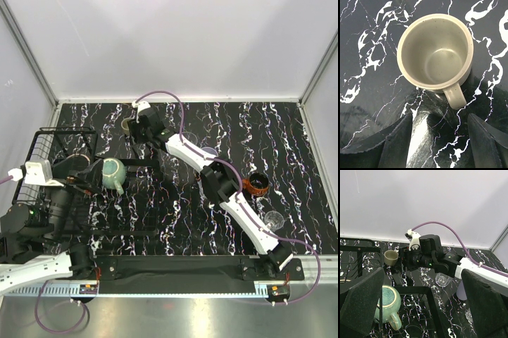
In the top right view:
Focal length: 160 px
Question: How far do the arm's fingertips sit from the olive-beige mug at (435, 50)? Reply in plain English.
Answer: Distance from the fingertips to the olive-beige mug at (435, 50): 7.5 centimeters.

